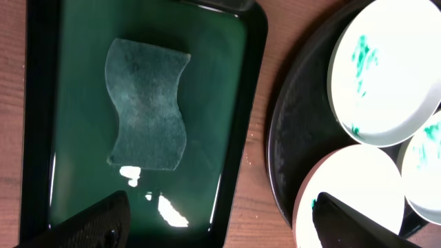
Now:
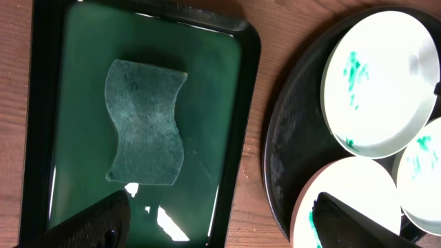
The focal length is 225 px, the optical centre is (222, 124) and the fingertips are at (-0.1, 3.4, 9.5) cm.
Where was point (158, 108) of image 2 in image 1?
[160, 90]
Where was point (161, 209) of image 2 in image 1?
[162, 194]
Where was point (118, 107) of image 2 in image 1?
[118, 88]
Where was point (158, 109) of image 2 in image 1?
[160, 92]
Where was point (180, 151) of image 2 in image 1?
[182, 135]
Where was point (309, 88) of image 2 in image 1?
[315, 73]
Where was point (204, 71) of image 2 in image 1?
[208, 53]
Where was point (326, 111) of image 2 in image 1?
[332, 97]
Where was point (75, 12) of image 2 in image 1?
out of view
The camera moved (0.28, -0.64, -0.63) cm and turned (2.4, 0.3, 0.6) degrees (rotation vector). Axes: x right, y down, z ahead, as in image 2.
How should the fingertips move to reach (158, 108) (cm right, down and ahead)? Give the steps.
In image 1: (160, 90)
Lens distortion: small
Without the rotation = (160, 90) rotated by (-2.4, -0.3, -0.6) degrees = (159, 100)
Shift in y = 100 − 108 = -8 px, too small to triangulate
Estimated depth ≈ 21.4 cm
Right of the camera = (x − centre x) × depth / focal length = (158 − 222) × 21.4 / 225 = -6.1 cm
Down from the camera = (y − centre y) × depth / focal length = (108 − 124) × 21.4 / 225 = -1.5 cm
Offset = (right, down, depth) − fingertips = (-6.1, -1.5, 21.4) − (-0.1, 3.4, 9.5) = (-6.0, -4.9, 11.9) cm
Would closing now pinch that exact spot? no
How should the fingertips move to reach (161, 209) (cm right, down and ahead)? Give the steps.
In image 1: (162, 194)
Lens distortion: small
Without the rotation = (162, 194) rotated by (-2.4, -0.3, -0.6) degrees = (161, 205)
Shift in y = 205 − 209 = -4 px, too small to triangulate
Estimated depth ≈ 25.5 cm
Right of the camera = (x − centre x) × depth / focal length = (161 − 222) × 25.5 / 225 = -6.9 cm
Down from the camera = (y − centre y) × depth / focal length = (209 − 124) × 25.5 / 225 = 9.6 cm
Offset = (right, down, depth) − fingertips = (-6.9, 9.6, 25.5) − (-0.1, 3.4, 9.5) = (-6.8, 6.2, 16.0) cm
Would closing now pinch that exact spot? no
